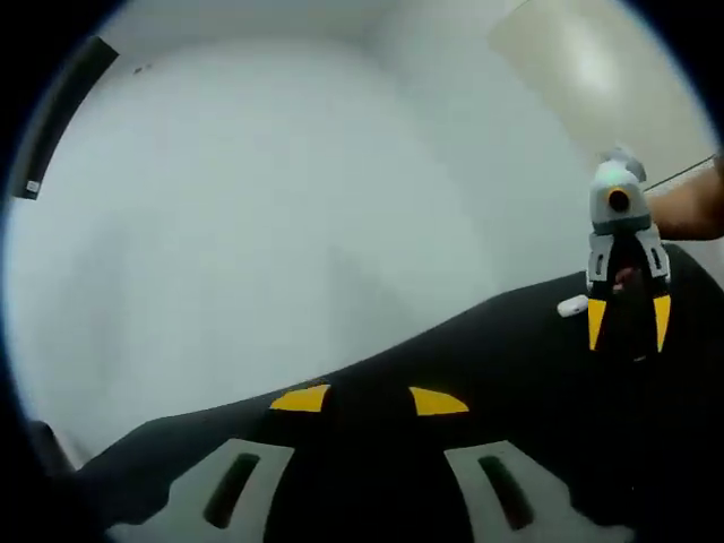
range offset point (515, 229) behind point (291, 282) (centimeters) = 13
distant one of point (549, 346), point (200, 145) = point (200, 145)
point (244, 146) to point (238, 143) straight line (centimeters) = 3
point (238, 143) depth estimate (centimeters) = 56
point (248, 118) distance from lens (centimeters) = 58
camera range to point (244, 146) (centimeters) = 56
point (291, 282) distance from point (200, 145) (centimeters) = 53
